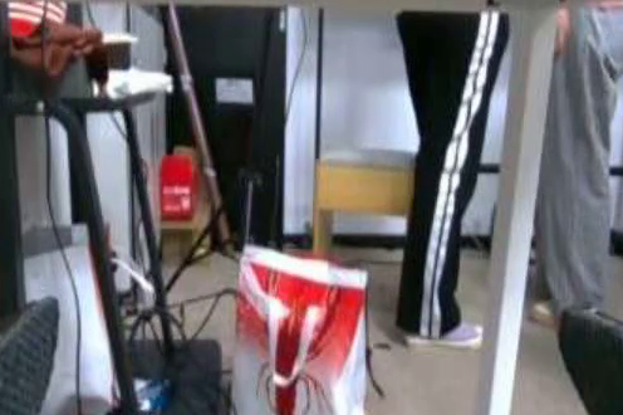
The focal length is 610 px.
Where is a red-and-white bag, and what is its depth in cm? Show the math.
Location: (300, 346)
Endpoints: (234, 346), (367, 353)
Size in pixels = sqrt((367 - 234)^2 + (353 - 346)^2) = 133 px
Actual size ≈ 29.7 cm
Depth = focal length * actual size / size in pixels = 610 * 29.7 / 133 = 136.2 cm
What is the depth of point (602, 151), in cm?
189.6
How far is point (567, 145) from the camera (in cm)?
191.9
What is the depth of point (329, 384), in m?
1.313
